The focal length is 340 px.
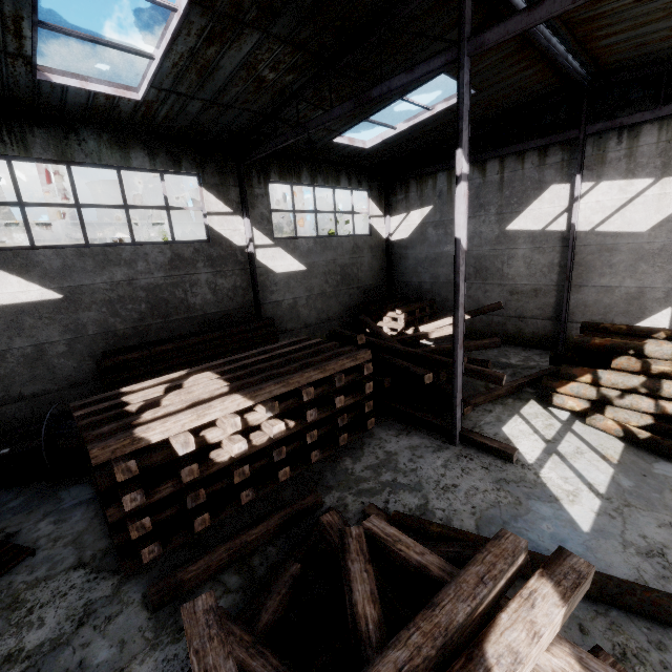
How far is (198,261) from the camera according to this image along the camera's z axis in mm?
10898

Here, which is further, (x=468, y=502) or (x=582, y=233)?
(x=582, y=233)

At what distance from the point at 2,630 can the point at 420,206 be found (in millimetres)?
16762

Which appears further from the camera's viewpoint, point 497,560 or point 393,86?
point 393,86

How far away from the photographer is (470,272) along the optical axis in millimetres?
14312

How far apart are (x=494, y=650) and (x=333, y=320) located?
13536 millimetres

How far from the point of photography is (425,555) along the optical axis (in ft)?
9.81

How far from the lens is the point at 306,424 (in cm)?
675

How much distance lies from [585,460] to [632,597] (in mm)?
3181

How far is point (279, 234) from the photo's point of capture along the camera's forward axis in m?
42.4

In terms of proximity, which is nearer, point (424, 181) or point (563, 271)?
point (563, 271)

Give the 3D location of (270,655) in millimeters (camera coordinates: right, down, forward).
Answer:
(-522, 2542, 2672)

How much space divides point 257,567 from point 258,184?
1136 cm

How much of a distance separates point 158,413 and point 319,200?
1847 inches

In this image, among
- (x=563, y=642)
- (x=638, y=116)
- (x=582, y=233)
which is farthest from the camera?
(x=582, y=233)

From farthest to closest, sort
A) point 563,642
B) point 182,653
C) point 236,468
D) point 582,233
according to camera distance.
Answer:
point 582,233, point 236,468, point 182,653, point 563,642

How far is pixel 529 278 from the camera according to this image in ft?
41.7

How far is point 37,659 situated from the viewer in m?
3.85

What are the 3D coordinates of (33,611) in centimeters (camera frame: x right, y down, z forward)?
(-396, 360, 439)

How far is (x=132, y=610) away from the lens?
4.32m

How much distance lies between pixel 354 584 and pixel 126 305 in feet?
32.0

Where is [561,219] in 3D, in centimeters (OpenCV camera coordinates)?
(777, -400, 1159)

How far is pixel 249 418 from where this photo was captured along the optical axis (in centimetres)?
590
